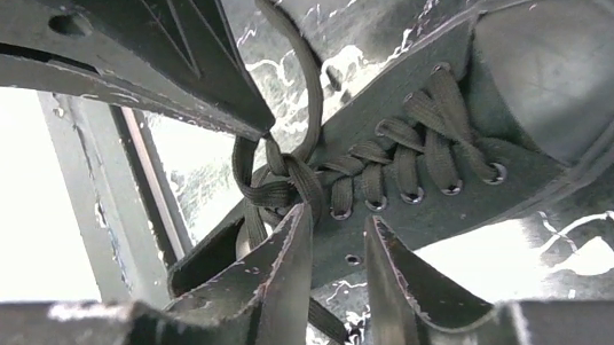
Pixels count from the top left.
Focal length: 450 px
Question: Could you work out how far sideways the hand has to go to line up with the shoe near (x=509, y=109)?
Answer: 0.063m to the right

Question: how far do the fingers have to go forward to get to the shoe near (x=509, y=109)
Answer: 0.038m

